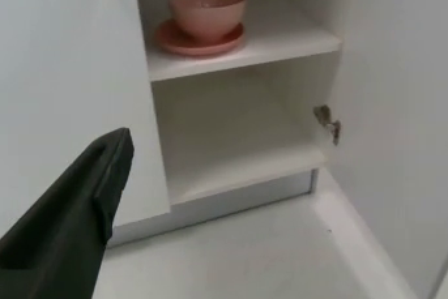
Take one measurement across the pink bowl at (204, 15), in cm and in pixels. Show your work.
Real span ≈ 12.2 cm
Edge pixels: (173, 15), (242, 15)
Span in the image = 242 - 173 = 69 px
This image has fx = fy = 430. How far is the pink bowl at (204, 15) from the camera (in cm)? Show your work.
Depth = focal length × real span / span in the image = 430 × 12.2 / 69 = 76.0 cm
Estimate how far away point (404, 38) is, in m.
0.689
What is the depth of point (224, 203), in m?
0.976
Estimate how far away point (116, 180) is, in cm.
11.4
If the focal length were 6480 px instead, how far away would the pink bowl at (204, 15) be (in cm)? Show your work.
Depth = focal length × real span / span in the image = 6480 × 12.2 / 69 = 1145.7 cm
